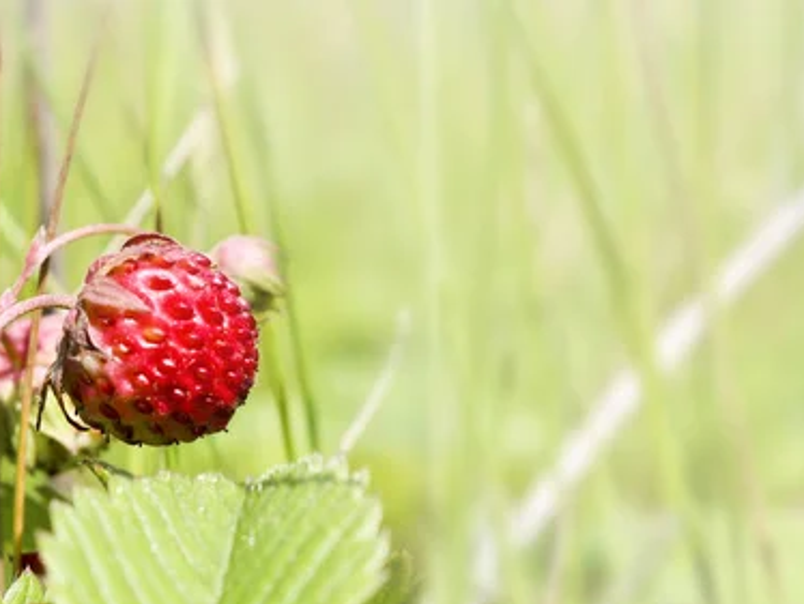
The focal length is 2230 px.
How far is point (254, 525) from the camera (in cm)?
13.1
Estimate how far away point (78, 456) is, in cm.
15.8
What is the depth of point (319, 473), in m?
0.131
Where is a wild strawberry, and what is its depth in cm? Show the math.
Location: (158, 344)
Edge pixels: (153, 443), (160, 235)
Size in the image = √((160 − 153)² + (443 − 235)²) = 208 px
True size ≈ 1.3 cm
Depth = focal length × true size / size in the image = 2230 × 1.3 / 208 = 13.9 cm
